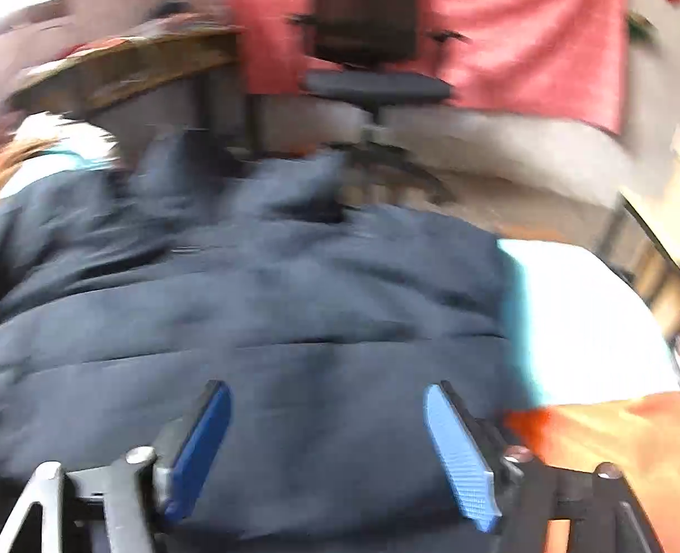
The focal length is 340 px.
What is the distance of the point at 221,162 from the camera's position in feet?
1.242

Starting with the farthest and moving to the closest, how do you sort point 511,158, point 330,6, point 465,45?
point 511,158 > point 465,45 > point 330,6

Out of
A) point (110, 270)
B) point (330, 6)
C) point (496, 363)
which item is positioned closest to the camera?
point (496, 363)

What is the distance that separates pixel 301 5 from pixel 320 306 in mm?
1522

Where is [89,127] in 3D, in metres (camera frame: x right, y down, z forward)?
(-0.512, -0.320, 0.524)

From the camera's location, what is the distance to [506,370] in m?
0.196

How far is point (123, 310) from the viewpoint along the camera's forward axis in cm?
17.7

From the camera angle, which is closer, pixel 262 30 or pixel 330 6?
pixel 330 6

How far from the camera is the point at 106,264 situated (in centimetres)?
25.9

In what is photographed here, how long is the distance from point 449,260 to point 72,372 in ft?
0.824

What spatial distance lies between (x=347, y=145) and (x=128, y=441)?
1641 mm

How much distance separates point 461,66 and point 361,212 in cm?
136.1

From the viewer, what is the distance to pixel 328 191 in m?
0.334

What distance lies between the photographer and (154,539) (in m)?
0.043

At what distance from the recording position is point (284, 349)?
0.579 ft

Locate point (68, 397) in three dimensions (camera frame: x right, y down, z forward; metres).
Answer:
(-0.130, 0.056, 0.118)

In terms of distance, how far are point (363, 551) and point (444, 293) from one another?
0.560 feet

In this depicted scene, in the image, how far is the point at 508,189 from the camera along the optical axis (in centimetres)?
152.0

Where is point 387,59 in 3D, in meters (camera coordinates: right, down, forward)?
(0.199, -0.887, 1.192)

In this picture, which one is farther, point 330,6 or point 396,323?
point 330,6

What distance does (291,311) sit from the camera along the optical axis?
204 mm

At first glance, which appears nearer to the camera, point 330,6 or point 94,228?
point 94,228

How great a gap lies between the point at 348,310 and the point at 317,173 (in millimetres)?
182
